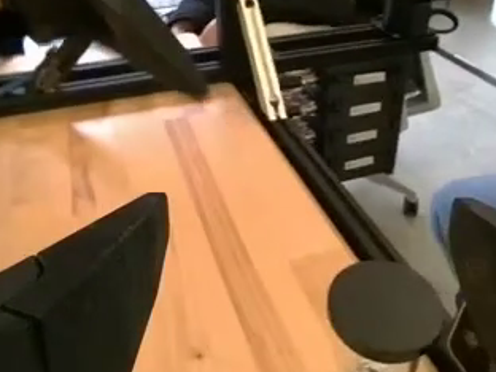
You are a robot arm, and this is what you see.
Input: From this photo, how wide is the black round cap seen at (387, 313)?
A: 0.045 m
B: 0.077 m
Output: A
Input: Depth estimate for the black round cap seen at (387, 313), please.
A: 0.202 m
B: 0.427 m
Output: A
